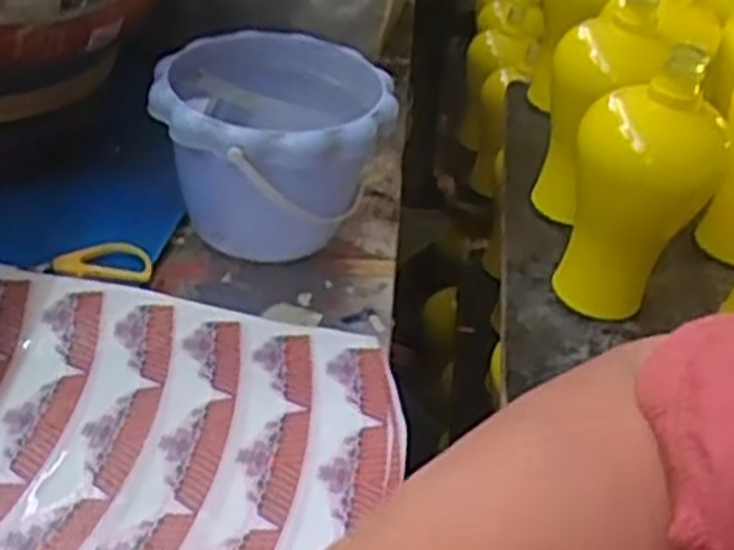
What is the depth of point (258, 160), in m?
0.570
